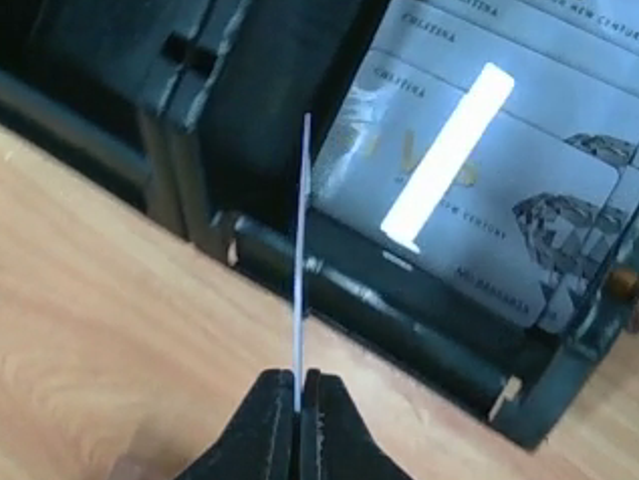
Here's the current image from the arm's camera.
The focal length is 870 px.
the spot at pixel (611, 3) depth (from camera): 0.253m
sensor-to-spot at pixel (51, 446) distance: 0.330m
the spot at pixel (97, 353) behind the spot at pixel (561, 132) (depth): 0.066m
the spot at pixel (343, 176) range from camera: 0.279m
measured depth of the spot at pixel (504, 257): 0.262m
